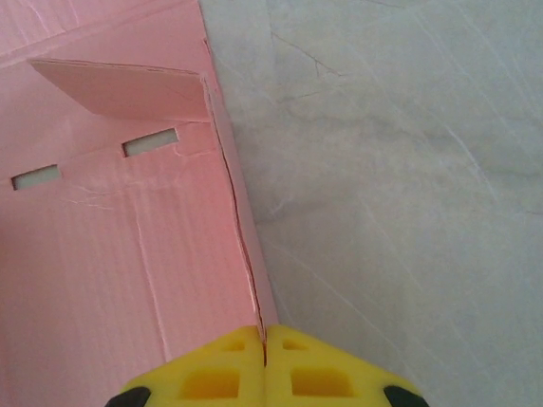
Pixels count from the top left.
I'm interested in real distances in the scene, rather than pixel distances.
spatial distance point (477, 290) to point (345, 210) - 4.6 cm
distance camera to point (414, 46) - 11.8 cm
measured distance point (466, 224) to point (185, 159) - 9.1 cm
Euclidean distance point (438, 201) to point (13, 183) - 14.5 cm
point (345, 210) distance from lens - 11.9 cm
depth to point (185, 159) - 12.4 cm
